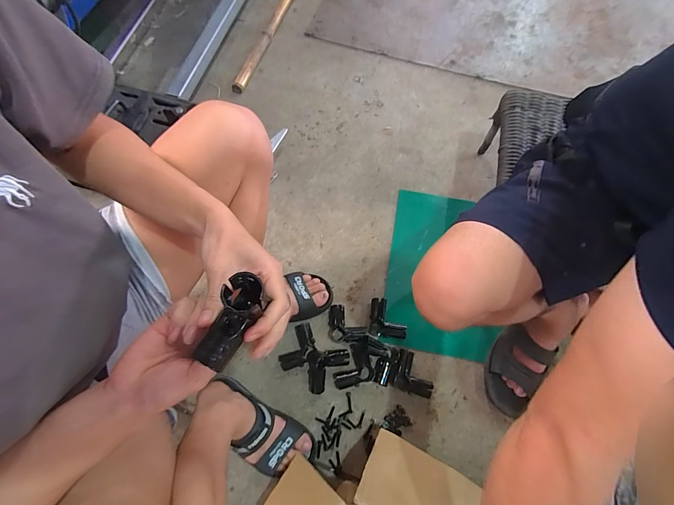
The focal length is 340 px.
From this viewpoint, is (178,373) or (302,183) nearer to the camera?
(178,373)

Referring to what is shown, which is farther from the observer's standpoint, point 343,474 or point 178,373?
point 343,474

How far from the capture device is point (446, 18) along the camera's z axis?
1.132 m

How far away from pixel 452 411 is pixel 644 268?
513mm

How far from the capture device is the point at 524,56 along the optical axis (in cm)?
108.2

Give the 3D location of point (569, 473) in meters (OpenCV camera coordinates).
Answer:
(0.222, 0.211, 0.325)

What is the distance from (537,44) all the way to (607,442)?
3.999 ft

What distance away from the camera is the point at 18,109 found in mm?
270

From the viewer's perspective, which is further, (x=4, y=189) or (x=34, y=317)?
(x=34, y=317)

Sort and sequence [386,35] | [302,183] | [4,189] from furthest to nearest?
[386,35], [302,183], [4,189]

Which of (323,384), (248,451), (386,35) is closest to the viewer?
(248,451)

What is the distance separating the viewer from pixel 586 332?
31.4 cm

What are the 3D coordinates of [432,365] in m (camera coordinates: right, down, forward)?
(0.209, 0.248, 0.750)

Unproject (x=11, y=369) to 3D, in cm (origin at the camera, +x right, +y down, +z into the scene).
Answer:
(-27.4, 9.9, 28.8)

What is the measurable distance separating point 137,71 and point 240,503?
1.178 metres

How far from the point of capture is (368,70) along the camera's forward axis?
1.050 meters

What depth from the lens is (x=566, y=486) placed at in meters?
0.327

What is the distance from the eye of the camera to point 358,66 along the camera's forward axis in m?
1.052

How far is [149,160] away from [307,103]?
0.712 meters

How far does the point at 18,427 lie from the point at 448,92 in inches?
45.37

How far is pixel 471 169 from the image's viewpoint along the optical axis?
94.3 cm

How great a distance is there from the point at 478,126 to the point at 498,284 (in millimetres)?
734

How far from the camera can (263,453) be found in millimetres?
640
